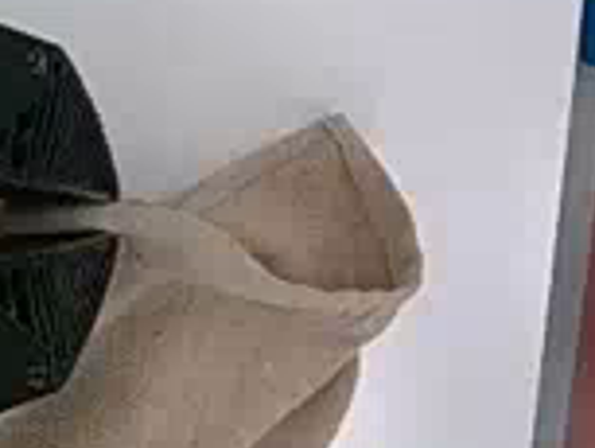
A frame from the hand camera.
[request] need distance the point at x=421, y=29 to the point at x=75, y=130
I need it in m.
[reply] 0.251 m
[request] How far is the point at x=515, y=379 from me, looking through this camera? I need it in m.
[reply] 0.553 m
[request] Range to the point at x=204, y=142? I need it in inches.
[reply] 13.4 in
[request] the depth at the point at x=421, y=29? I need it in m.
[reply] 0.408 m
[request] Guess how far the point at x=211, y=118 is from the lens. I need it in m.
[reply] 0.340 m
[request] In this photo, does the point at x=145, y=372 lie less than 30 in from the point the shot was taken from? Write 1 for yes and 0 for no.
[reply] 1
